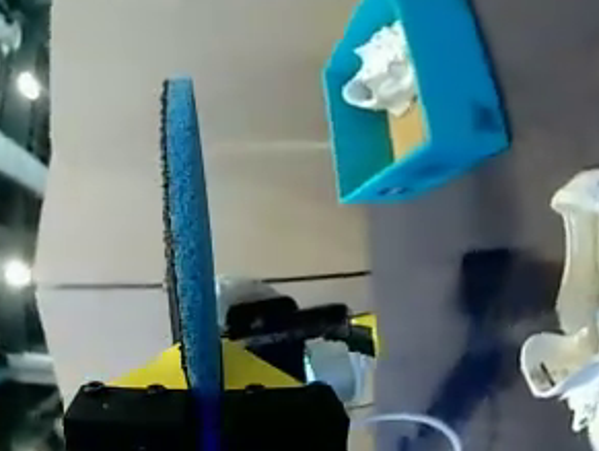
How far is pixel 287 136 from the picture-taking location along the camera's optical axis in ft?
6.779

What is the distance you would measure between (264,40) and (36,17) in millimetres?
4926

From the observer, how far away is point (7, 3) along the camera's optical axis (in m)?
4.508

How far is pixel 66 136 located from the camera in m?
1.807

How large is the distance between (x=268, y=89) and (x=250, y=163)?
0.371 m

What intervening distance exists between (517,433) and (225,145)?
176.4cm

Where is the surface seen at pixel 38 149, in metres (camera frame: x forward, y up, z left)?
(5.452, 1.082, 3.799)

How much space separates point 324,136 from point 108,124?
1.051m

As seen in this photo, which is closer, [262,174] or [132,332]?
[132,332]

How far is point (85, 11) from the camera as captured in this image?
1.713 m

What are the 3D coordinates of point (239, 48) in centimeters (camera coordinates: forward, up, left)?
(193.5, 84.3, 26.5)

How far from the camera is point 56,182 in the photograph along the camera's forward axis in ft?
5.791

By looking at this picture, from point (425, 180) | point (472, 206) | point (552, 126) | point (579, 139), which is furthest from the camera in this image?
point (425, 180)

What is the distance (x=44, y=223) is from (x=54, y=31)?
0.944 metres

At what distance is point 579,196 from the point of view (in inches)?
12.97

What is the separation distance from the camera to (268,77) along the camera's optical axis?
199.3 cm

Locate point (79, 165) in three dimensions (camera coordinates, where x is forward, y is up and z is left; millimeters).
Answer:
(1819, 270, 1018)

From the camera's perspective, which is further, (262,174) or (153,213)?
(262,174)

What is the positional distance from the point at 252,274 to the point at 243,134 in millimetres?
668

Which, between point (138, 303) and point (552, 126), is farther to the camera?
point (138, 303)

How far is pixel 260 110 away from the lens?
2011mm

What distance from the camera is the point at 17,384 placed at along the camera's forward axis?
5.444m

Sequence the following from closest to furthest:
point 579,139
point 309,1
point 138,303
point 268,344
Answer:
1. point 268,344
2. point 579,139
3. point 138,303
4. point 309,1
